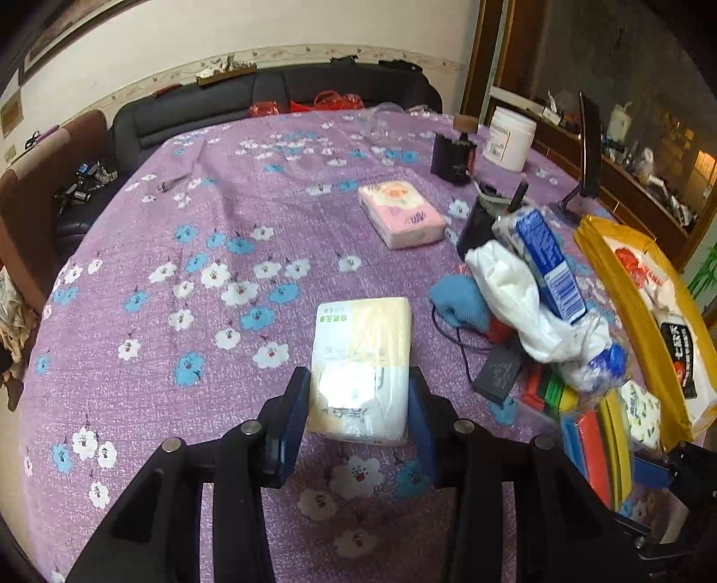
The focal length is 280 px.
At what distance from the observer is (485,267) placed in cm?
13.8

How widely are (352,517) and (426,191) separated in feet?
0.996

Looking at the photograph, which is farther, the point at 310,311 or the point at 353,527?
the point at 310,311

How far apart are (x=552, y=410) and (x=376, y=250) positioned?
0.181 meters

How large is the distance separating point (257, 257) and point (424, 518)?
0.694 feet

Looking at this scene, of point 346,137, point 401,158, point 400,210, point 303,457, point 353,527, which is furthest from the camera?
point 346,137

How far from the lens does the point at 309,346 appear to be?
16.5 cm

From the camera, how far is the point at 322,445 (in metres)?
0.127

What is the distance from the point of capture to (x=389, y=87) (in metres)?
1.176

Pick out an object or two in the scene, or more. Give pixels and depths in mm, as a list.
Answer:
- pink tissue pack [401,215]: 222 mm
- purple flowered tablecloth [179,269]: 194 mm
- cream tissue pack [363,363]: 115 mm

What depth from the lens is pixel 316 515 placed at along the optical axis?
10.3cm

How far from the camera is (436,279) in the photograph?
21.1cm

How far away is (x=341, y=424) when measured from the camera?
105 mm

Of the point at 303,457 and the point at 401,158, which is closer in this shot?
the point at 303,457

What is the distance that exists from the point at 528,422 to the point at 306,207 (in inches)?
10.25

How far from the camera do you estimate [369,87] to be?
3.773 feet

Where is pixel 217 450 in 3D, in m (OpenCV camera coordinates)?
(-0.041, 0.044, 0.065)

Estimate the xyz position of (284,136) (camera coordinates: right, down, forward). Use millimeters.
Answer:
(-128, -289, 409)
